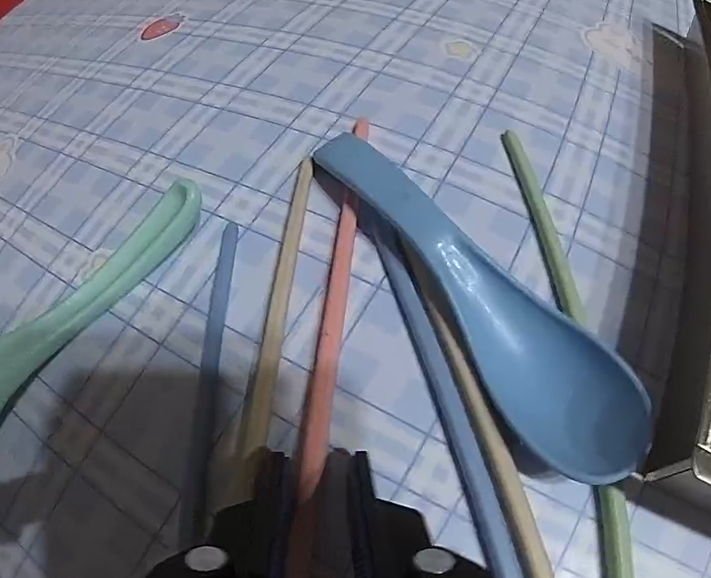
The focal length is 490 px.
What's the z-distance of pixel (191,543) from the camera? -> 11.8 cm
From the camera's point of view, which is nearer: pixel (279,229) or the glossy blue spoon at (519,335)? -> the glossy blue spoon at (519,335)
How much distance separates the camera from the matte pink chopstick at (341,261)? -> 15.8 cm
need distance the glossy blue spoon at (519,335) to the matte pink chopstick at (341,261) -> 6.0 cm
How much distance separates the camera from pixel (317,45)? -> 22.5 cm
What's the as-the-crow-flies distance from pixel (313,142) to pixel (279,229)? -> 4.4 cm
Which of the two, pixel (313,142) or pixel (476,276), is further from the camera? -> pixel (313,142)
